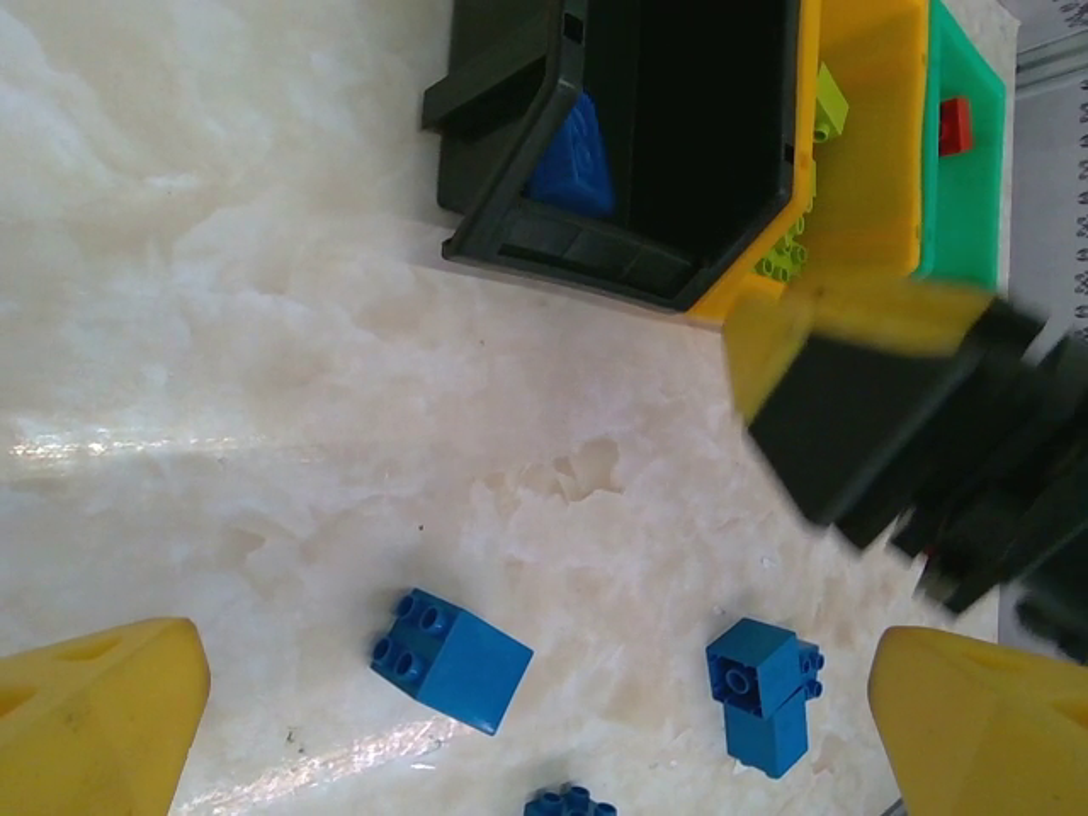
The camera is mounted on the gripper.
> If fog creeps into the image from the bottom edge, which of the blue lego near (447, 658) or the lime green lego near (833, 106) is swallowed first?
the blue lego
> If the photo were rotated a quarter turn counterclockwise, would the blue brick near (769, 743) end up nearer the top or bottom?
top
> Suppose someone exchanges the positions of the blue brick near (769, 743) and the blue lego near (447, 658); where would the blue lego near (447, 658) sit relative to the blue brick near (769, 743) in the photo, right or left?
right
